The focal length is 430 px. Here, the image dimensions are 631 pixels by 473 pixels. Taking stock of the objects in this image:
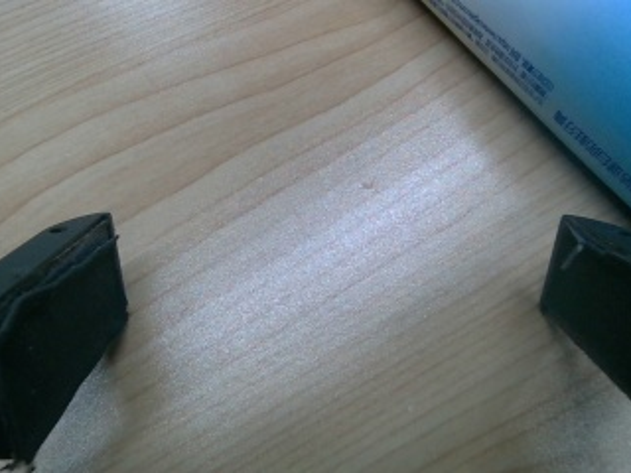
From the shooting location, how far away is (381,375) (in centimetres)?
9.5

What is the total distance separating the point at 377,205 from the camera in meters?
0.110

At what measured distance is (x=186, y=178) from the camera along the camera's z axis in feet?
0.362

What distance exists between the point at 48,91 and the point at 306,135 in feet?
0.244

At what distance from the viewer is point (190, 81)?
122 millimetres

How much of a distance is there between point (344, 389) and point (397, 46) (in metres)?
0.100

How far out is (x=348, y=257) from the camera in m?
0.105

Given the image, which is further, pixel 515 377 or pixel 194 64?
pixel 194 64

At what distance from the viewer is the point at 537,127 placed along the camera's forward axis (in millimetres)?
121

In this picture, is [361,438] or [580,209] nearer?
[361,438]

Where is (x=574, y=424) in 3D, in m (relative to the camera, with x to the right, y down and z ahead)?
(0.056, 0.041, 0.093)

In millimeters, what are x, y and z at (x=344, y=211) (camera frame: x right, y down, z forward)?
(7, -6, 109)

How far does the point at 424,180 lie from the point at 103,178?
0.274ft

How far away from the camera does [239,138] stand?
0.115 meters

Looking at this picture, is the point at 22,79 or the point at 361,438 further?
the point at 22,79

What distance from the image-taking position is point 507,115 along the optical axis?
0.122m

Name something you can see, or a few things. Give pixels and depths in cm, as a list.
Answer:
- toothpaste tube [598, 109]: 9.9 cm

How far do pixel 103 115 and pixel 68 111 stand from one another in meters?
0.010
